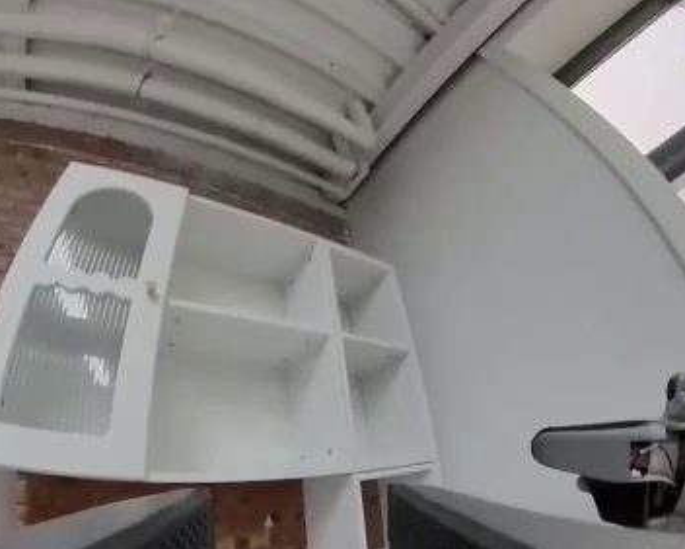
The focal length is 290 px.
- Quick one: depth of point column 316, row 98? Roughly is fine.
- 1560 millimeters.
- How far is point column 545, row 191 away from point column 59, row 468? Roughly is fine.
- 1330 millimeters.
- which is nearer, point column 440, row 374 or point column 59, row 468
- Point column 59, row 468.
